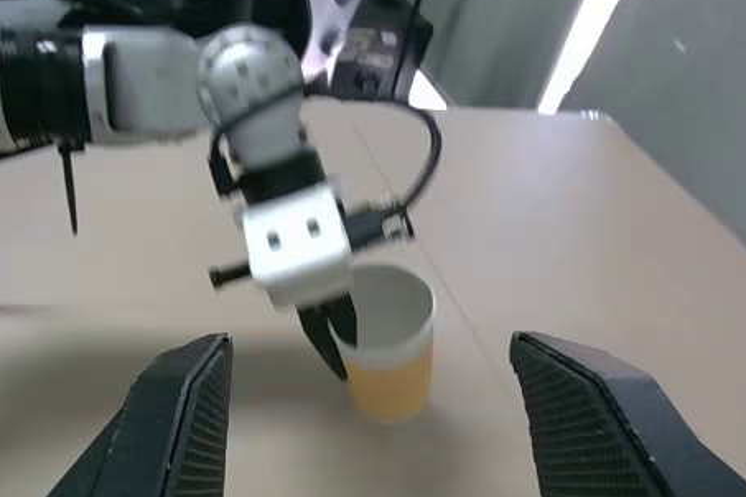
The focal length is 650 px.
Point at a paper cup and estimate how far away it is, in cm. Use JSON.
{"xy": [389, 361], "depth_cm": 38.3}
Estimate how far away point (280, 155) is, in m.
0.335
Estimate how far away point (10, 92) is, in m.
0.324
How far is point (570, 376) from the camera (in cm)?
8.4
